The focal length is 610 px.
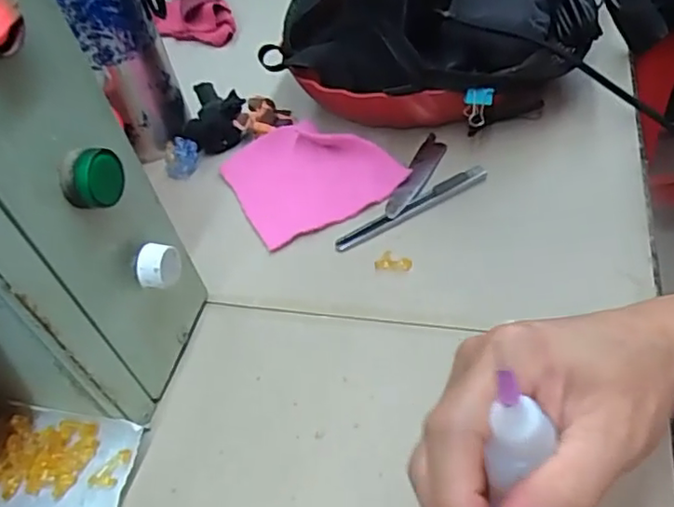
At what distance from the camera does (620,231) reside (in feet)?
1.327

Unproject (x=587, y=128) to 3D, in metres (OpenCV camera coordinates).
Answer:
(0.193, -0.096, 0.472)

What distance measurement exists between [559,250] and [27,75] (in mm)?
320

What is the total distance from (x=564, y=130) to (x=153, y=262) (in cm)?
32.8

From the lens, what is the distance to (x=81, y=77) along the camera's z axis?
29.3 cm

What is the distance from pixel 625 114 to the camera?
47.2 centimetres

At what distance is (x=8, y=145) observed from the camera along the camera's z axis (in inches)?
9.89

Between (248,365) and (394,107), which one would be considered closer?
(248,365)

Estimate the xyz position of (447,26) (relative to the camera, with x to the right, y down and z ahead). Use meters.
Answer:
(0.091, -0.187, 0.508)

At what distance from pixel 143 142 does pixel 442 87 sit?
0.260m

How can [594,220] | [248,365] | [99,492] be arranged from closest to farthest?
[99,492] → [248,365] → [594,220]

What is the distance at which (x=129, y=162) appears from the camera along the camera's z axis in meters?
0.330

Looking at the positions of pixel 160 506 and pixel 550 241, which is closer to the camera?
pixel 160 506

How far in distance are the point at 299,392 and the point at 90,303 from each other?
12.6 centimetres

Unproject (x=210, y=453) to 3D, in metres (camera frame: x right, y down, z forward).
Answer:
(-0.070, 0.110, 0.340)

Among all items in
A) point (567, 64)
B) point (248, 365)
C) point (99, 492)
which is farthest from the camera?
point (567, 64)

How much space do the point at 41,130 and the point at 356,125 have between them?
0.310 metres

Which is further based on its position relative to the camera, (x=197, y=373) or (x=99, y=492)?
(x=197, y=373)

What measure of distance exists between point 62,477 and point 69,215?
141 millimetres

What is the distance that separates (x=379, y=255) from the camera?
0.416 metres

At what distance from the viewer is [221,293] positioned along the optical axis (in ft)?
1.377

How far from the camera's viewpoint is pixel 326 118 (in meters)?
0.567

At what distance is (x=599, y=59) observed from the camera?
52.9 cm
